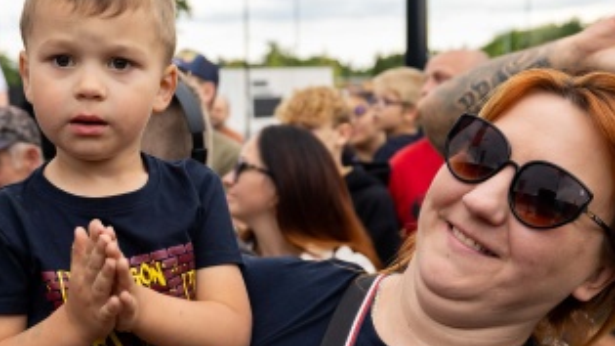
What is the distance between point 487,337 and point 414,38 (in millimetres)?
3940

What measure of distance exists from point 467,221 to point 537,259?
14 cm

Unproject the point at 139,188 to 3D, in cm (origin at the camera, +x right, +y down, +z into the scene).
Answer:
(-33, 3, 186)

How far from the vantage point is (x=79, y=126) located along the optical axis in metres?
1.74

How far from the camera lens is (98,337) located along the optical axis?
1602 millimetres

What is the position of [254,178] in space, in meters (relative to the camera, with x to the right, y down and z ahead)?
(-0.23, 0.03, 4.11)

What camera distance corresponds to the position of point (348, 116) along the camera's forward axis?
594 cm

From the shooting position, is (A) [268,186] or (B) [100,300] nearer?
(B) [100,300]

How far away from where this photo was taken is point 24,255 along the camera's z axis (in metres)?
1.73

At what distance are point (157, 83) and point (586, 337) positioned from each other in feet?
3.20

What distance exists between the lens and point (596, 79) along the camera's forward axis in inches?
72.9

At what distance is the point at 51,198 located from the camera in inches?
70.5

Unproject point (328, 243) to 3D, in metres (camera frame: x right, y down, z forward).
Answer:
(0.09, 0.30, 4.06)

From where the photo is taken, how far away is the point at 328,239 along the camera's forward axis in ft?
13.4

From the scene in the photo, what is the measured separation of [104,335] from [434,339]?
61cm

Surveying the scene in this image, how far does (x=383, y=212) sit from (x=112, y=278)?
11.7ft

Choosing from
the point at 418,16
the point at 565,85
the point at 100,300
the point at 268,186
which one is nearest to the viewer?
the point at 100,300

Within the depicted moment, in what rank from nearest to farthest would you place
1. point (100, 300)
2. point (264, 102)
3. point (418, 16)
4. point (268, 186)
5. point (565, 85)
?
1. point (100, 300)
2. point (565, 85)
3. point (268, 186)
4. point (418, 16)
5. point (264, 102)

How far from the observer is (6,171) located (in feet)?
13.2

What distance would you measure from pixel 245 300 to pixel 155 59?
0.51 metres

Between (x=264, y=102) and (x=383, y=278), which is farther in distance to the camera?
(x=264, y=102)

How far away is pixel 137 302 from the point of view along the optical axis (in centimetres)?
161

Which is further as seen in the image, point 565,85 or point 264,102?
point 264,102
